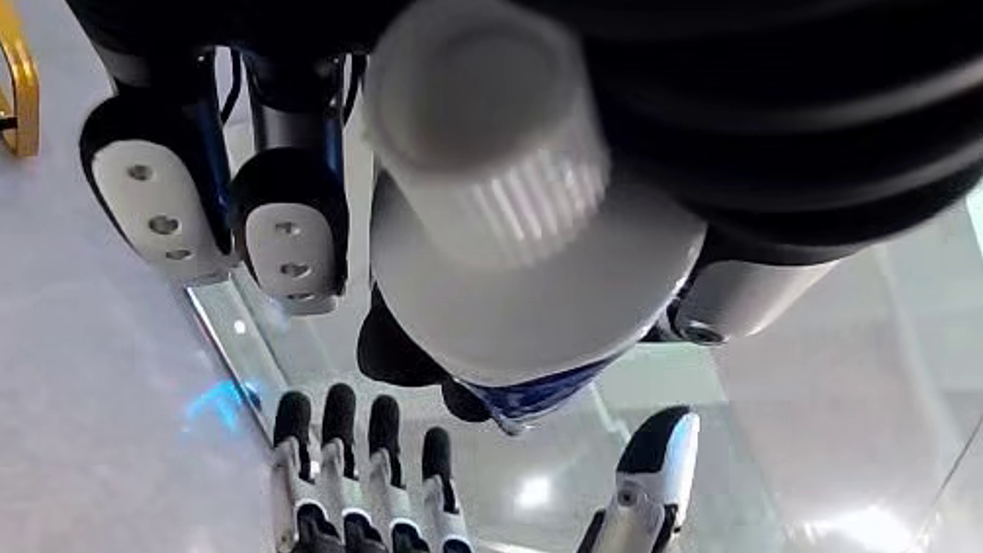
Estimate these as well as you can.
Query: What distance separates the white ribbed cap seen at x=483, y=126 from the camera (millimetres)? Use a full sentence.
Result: The camera is separated from the white ribbed cap seen at x=483, y=126 by 61 millimetres.
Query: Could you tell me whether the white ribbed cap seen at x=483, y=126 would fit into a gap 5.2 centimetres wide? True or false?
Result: true
